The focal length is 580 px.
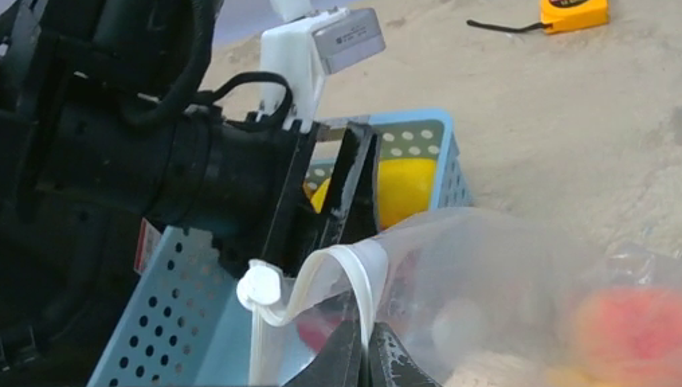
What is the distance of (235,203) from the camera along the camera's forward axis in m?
0.282

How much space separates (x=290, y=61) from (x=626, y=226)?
243 millimetres

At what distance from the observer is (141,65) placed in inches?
9.40

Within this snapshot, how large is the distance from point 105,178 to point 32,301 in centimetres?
16.2

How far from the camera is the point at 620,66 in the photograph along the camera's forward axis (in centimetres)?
45.5

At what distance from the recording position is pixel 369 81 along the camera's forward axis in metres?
0.584

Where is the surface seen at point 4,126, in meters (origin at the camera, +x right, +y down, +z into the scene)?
(-0.122, -0.024, 0.217)

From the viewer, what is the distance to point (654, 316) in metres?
0.318

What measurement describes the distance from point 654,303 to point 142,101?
0.965ft

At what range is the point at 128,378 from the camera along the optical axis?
1.246ft

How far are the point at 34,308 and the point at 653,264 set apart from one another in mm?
384

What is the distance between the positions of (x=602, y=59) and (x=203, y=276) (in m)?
0.364

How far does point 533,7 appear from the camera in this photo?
54.5cm

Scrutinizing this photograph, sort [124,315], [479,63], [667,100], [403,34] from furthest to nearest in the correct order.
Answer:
1. [403,34]
2. [479,63]
3. [667,100]
4. [124,315]

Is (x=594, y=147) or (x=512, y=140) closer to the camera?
(x=594, y=147)

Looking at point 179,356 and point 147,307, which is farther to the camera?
point 179,356

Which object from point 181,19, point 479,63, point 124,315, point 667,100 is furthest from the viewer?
point 479,63

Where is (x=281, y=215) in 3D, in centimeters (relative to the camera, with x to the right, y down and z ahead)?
(-2.8, 1.1, 28.3)

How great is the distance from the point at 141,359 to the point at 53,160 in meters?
0.199

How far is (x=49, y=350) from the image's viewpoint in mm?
377

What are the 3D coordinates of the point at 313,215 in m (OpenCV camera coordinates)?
(-0.013, 0.011, 0.293)

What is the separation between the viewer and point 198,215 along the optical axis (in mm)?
281
